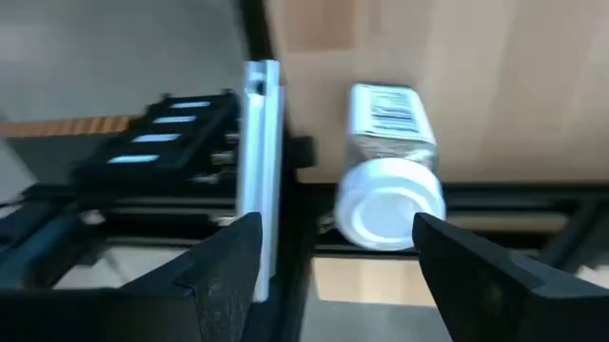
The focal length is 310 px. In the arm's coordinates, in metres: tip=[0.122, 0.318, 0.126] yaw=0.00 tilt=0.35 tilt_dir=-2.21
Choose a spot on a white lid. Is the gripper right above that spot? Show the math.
White lid: pixel (390, 190)
Where the gripper would land: (356, 138)
Error right in the image ≈ 0.018 m
Error up in the image ≈ -0.006 m
Image right, in the arm's axes = (cos(yaw), sin(yaw)) = (cos(0.00), sin(0.00)) = (1.000, 0.000)
Image up, in the arm's axes = (-sin(yaw), cos(yaw)) = (0.000, 1.000)
Move = error right × image right + error up × image up = 0.018 × (1.000, 0.000) + (-0.006) × (0.000, 1.000) = (0.018, -0.006) m
New position = tip + move = (0.122, 0.318) + (0.018, -0.006) = (0.140, 0.312) m
Length of the move = √(0.018² + (-0.006)²) = 0.019 m
Lined up (within 0.02 m)? 0.019 < 0.02, so yes
